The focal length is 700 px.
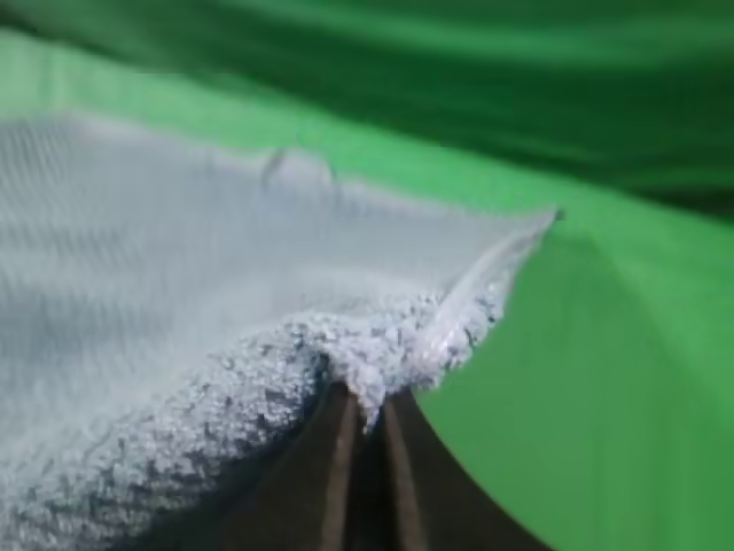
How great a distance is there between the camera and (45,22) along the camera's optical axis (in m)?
0.61

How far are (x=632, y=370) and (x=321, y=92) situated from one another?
0.33 m

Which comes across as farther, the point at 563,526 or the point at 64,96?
the point at 64,96

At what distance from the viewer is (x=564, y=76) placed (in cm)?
51.4

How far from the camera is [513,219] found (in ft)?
1.73

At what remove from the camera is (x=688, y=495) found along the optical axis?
0.44 meters

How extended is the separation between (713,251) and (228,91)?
1.321 feet

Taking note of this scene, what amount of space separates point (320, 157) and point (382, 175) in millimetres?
52

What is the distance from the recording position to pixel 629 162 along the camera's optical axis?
553 millimetres

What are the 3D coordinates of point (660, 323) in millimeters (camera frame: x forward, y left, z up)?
(488, -212, -19)

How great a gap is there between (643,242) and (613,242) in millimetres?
22

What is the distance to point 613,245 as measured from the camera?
0.52 m

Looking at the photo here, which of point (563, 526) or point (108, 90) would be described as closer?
point (563, 526)

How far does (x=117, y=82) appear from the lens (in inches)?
23.48

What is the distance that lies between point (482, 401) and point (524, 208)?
0.16 metres

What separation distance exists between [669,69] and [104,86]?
44.1cm

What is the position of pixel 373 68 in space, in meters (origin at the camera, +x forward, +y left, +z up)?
(0.575, -0.015, 0.187)

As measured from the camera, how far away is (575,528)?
0.43 metres

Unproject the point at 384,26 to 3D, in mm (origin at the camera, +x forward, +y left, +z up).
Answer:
(534, -23, 204)

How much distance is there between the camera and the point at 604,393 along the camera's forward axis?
46.6 cm
